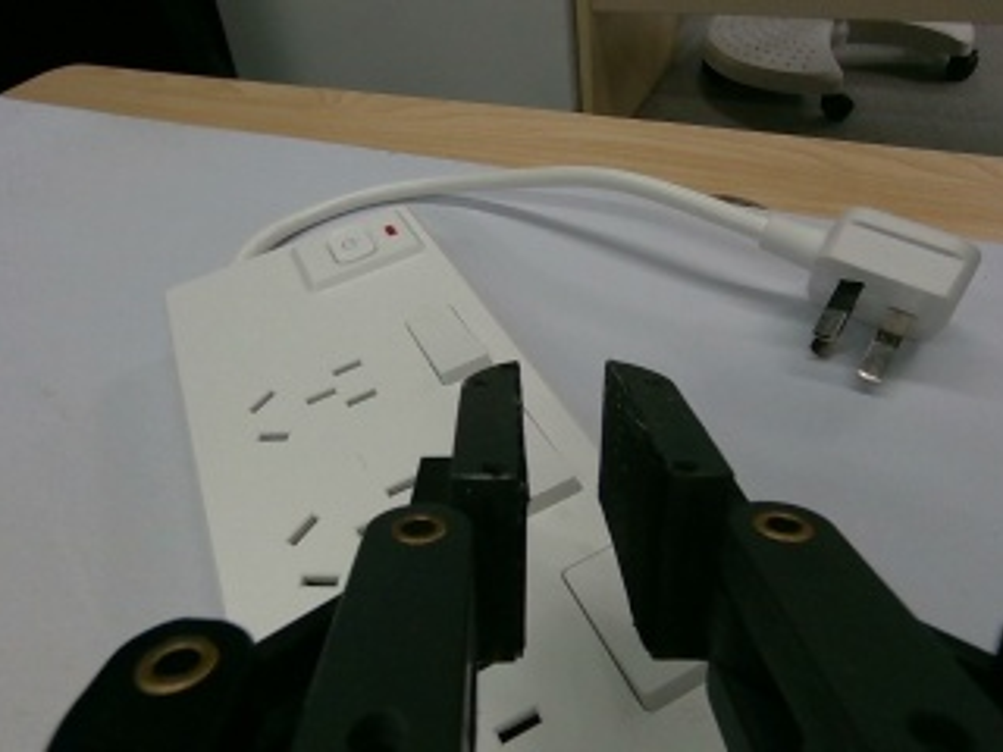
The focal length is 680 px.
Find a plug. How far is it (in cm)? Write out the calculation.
Position in the image: (894, 267)
Edge pixels: (775, 234), (943, 325)
Size in the image = √((943 - 775)² + (325 - 234)²) = 191 px
Real size ≈ 5.0 cm
Distance from the camera = focal length · real size / size in the image = 680 · 5.0 / 191 = 17.8 cm
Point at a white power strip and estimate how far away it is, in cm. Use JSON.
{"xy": [336, 333], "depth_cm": 19.1}
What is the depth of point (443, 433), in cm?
16.0
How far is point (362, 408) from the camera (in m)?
0.17
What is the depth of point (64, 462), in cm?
20.4
